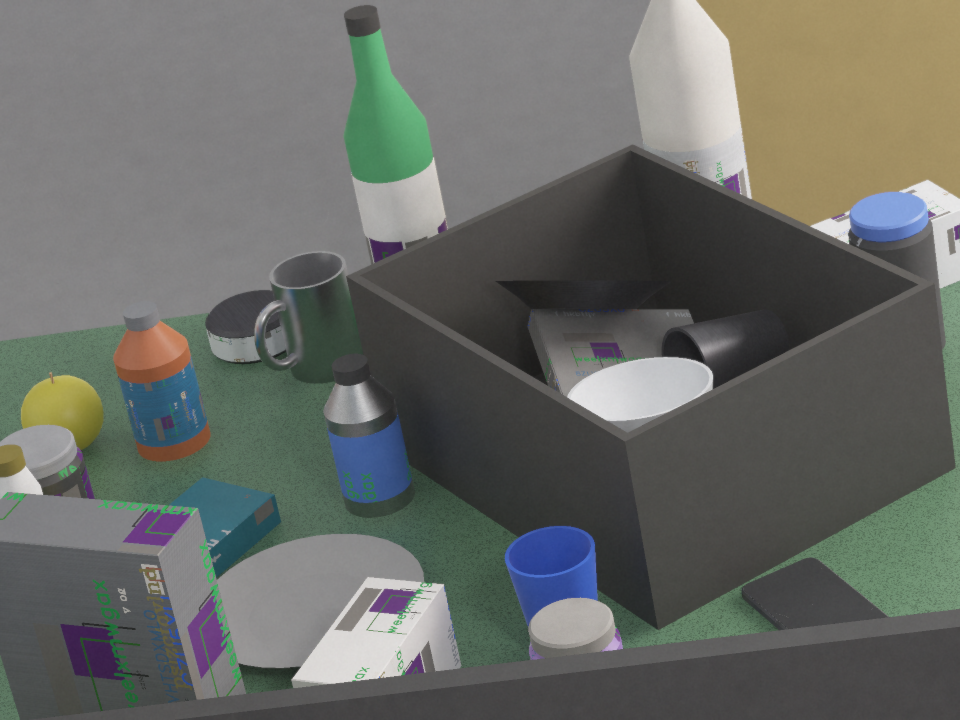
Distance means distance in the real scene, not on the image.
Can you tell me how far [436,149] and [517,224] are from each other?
2.511 metres

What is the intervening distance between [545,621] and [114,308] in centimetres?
272.8

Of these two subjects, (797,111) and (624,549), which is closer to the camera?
(624,549)

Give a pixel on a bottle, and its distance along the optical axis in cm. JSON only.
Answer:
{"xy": [159, 387], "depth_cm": 263.5}

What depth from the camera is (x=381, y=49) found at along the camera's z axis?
2.701 metres

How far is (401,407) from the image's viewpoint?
8.391 ft

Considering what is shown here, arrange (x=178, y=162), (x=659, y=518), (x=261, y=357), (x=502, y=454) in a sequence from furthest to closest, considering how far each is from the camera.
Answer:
(x=178, y=162) → (x=261, y=357) → (x=502, y=454) → (x=659, y=518)

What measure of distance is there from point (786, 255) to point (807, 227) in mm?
42

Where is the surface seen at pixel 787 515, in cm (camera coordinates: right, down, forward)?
(23.8, 12.0, 235.3)

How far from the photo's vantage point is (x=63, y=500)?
2217mm

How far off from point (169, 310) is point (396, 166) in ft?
6.846

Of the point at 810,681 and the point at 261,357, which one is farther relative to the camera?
the point at 261,357

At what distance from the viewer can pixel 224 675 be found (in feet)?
7.296

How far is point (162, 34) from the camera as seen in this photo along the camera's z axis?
18.927ft

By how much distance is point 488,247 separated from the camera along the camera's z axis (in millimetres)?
2605

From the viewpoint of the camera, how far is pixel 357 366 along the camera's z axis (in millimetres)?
2483

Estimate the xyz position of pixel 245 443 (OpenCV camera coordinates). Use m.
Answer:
(-0.206, 0.073, 2.674)

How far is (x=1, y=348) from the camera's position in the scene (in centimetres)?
291.4
